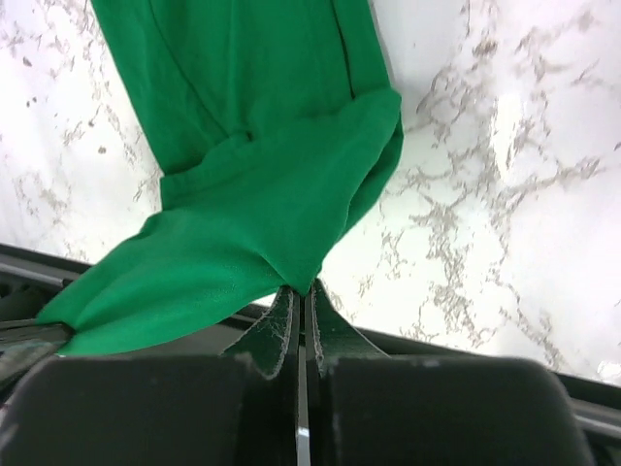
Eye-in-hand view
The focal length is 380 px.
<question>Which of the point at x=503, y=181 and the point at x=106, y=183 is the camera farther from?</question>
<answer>Looking at the point at x=503, y=181 and the point at x=106, y=183, the one further back is the point at x=106, y=183.</answer>
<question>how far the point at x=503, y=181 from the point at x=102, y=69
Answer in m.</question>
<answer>Between the point at x=503, y=181 and the point at x=102, y=69, the distance is 0.339 metres.</answer>
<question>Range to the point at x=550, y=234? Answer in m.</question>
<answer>The distance between the lens and the point at x=550, y=234 is 0.256 metres.</answer>
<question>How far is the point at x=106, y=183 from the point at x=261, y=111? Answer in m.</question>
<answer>In the real scene, the point at x=106, y=183 and the point at x=261, y=111 are separated by 0.199 metres, point to point.</answer>
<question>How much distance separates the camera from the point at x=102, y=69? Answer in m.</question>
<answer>The z-distance from the camera to the point at x=102, y=69 is 0.329 metres.</answer>
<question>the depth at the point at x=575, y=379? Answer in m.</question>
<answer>In camera coordinates, the point at x=575, y=379 has a depth of 0.291 metres.</answer>
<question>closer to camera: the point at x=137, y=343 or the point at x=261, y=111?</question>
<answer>Between the point at x=137, y=343 and the point at x=261, y=111, the one more in the foreground is the point at x=137, y=343.</answer>
